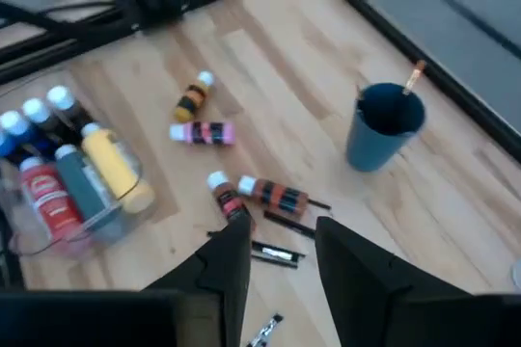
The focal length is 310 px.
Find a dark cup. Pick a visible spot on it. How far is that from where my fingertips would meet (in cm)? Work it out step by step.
Where the fingertips would meet: at (285, 228), depth: about 10.9 cm
Dark cup: at (388, 116), depth: about 43.3 cm
Forward = object depth - fingertip depth = 43.3 - 10.9 = 32.4 cm
Right of the fingertips: about 17.4 cm
Down from the fingertips: about -10.0 cm
Straight-line distance = sqrt(forward^2 + right^2 + down^2) = sqrt(32.4^2 + 17.4^2 + (-10.0)^2) = 38.1 cm
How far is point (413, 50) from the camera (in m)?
0.576
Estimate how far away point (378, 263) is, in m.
0.070
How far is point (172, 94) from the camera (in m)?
0.568
